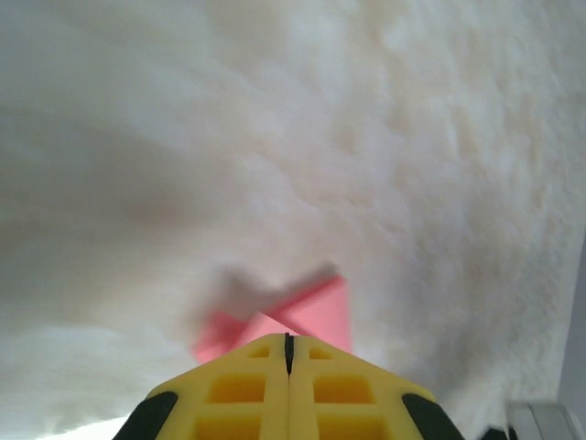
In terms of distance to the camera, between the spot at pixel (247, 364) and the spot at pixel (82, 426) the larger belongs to the spot at pixel (82, 426).
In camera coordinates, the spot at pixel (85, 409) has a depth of 108 mm.
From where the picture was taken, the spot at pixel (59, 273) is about 100 mm away.
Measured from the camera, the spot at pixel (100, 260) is 106 mm away.
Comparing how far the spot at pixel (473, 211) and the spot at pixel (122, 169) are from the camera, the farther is the spot at pixel (473, 211).
